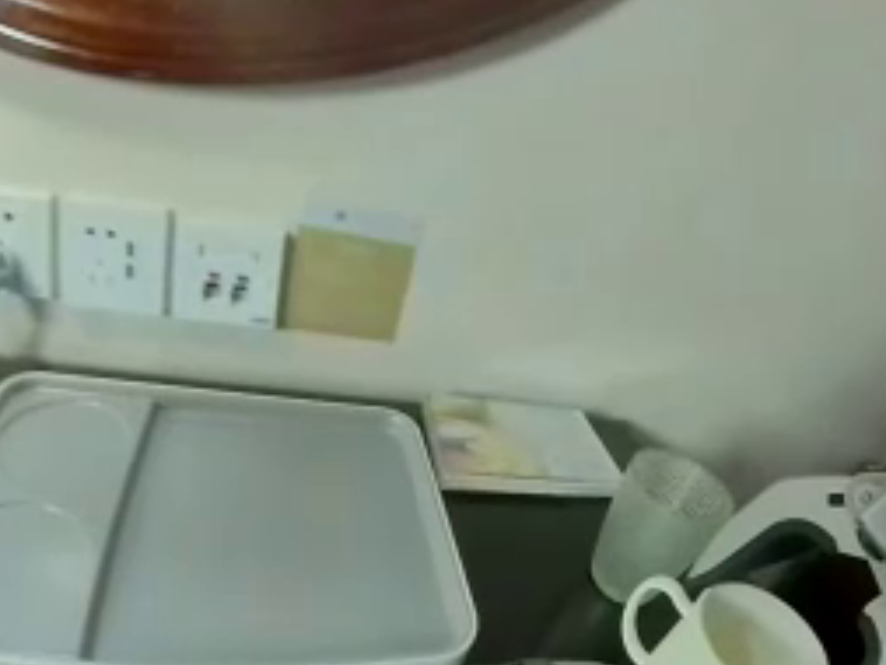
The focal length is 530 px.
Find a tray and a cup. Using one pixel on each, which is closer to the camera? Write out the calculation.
Tray: at (113, 540), depth ≈ 25.1 cm
Cup: at (663, 516), depth ≈ 33.7 cm
Depths: 25.1 < 33.7
Answer: tray
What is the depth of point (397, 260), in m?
0.445
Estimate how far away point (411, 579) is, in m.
0.316
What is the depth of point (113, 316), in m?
0.380
